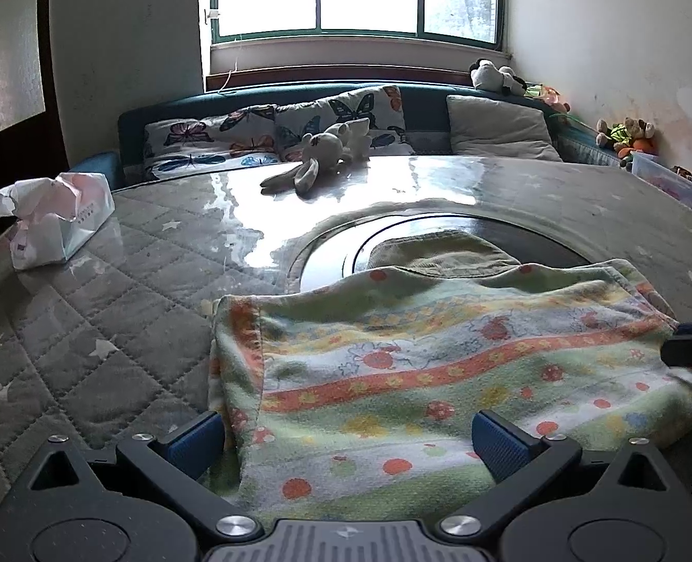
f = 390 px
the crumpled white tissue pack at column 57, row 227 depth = 29.6 centimetres
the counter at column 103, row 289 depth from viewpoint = 26.7 centimetres
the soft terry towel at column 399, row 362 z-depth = 17.8 centimetres
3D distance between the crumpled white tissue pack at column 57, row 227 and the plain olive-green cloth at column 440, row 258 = 35.0 centimetres
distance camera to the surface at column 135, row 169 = 147.7 centimetres
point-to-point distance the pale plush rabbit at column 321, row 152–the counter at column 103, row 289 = 31.1 centimetres
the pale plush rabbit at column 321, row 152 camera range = 47.3 centimetres
